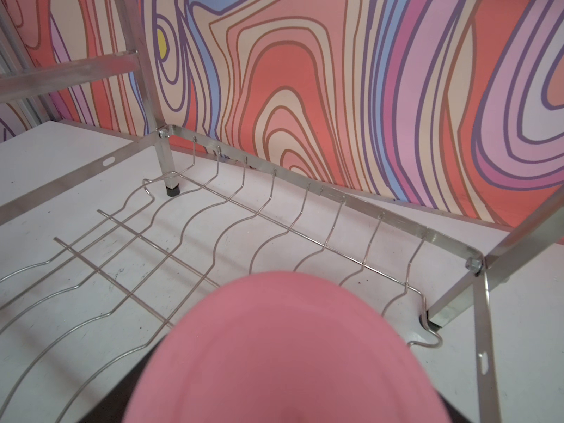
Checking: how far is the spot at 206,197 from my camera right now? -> 304 mm
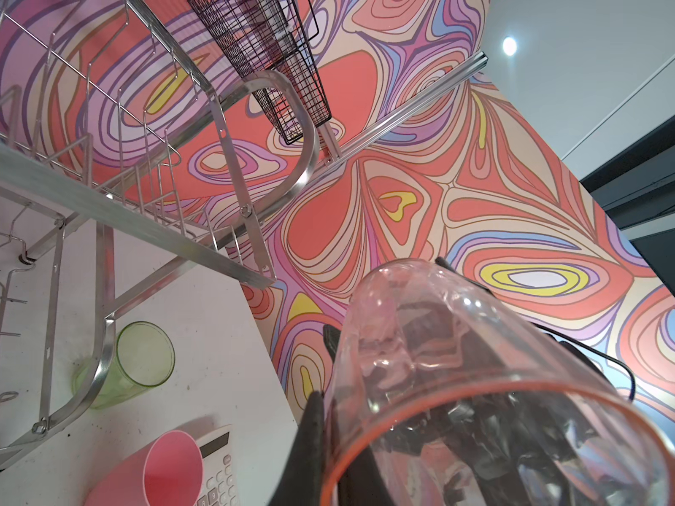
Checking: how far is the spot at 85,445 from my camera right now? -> 330 mm
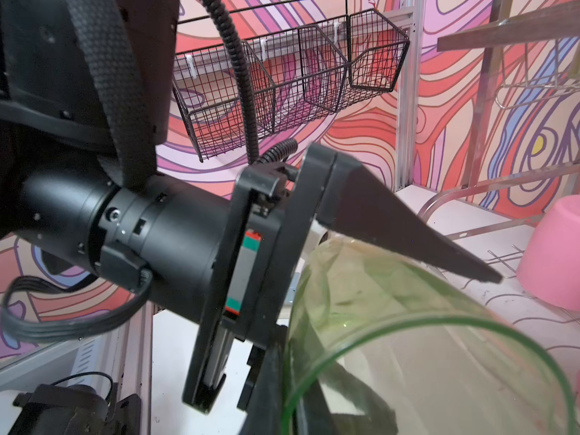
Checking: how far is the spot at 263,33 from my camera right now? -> 439 mm
